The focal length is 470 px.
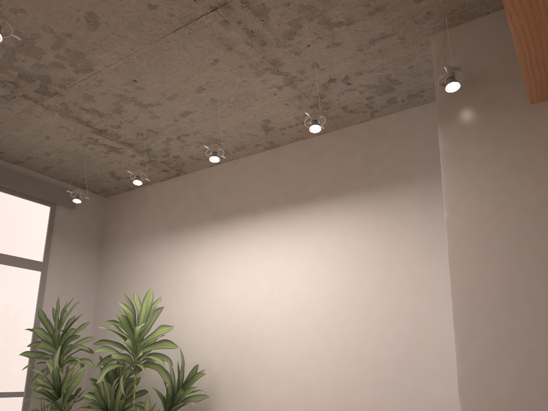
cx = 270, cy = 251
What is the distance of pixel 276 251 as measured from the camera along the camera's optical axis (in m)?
3.96

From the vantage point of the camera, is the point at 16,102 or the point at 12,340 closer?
the point at 16,102

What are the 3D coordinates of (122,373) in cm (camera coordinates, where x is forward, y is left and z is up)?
(417, 130, -108)

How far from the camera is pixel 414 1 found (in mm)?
2523

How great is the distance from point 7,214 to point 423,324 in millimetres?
3906

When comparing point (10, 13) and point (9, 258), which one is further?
point (9, 258)

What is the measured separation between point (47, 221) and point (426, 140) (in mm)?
3761

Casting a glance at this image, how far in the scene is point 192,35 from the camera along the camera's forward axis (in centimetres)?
281

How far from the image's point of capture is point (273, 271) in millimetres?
3937

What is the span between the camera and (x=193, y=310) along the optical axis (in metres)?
4.35

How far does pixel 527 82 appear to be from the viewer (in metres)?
2.20

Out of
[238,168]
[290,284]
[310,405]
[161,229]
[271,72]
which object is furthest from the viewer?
[161,229]

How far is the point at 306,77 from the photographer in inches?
126

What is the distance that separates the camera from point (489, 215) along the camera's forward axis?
2373 mm

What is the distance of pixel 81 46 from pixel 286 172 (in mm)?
1843

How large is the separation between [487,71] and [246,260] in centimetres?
235

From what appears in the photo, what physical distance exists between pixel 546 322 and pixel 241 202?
9.05 feet

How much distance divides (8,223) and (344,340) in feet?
11.1

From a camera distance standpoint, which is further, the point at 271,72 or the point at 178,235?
the point at 178,235

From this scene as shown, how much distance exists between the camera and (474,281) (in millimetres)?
2348

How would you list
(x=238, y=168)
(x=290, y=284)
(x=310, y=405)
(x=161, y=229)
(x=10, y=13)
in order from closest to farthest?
1. (x=10, y=13)
2. (x=310, y=405)
3. (x=290, y=284)
4. (x=238, y=168)
5. (x=161, y=229)

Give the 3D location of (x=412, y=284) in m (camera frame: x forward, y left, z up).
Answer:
(3.25, -0.98, -0.23)

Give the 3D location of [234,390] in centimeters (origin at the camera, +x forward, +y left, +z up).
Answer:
(390, 30, -115)
